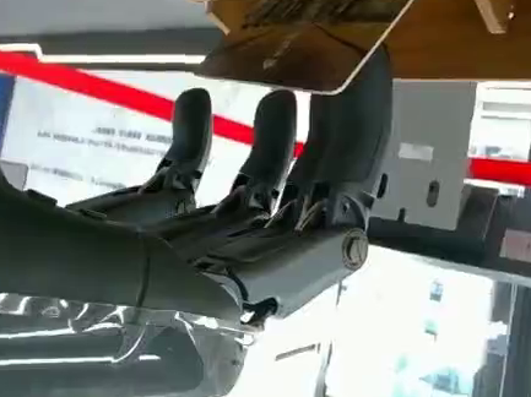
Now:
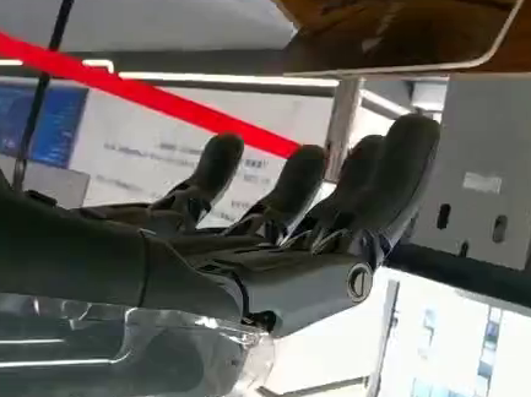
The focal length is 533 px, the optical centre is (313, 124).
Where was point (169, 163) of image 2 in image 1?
[109, 148]
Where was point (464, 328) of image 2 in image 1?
[408, 290]
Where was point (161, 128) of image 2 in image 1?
[96, 112]
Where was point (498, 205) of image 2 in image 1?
[430, 172]
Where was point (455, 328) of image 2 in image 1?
[400, 290]
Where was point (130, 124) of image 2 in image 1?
[64, 110]
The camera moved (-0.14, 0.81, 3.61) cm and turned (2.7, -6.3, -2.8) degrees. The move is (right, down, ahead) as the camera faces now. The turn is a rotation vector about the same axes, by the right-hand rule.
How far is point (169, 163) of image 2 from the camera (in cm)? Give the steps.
Same point in image 1: (109, 148)
Lens distortion: small
With the camera's turn undone = (109, 148) rotated by (-2.7, 6.3, 2.8) degrees = (172, 164)
Parallax in x = 172 - 169 = 3 px, too small to triangulate
Depth ~ 421.9 cm
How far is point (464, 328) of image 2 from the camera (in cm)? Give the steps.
Same point in image 1: (408, 290)
Lens distortion: small
With the camera's turn undone = (408, 290) rotated by (-2.7, 6.3, 2.8) degrees = (463, 329)
Parallax in x = 463 - 464 = -1 px, too small to triangulate
Depth ~ 380.8 cm
